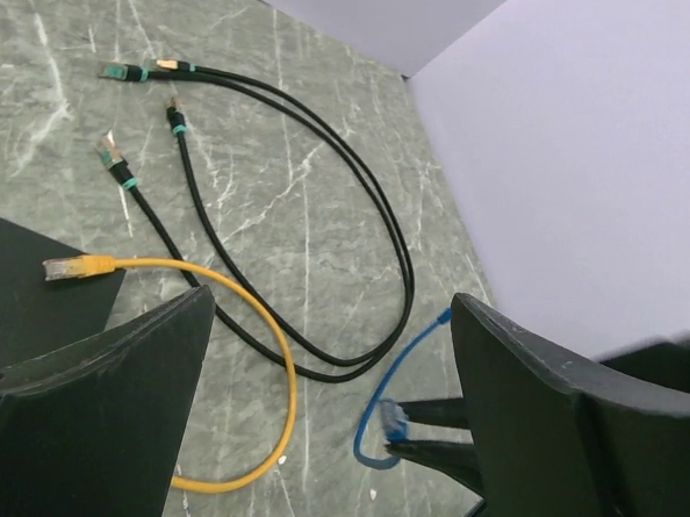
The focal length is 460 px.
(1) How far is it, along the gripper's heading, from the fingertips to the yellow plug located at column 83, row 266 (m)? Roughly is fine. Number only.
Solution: 0.08
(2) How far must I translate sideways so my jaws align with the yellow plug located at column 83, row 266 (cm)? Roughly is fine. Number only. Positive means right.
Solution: -16
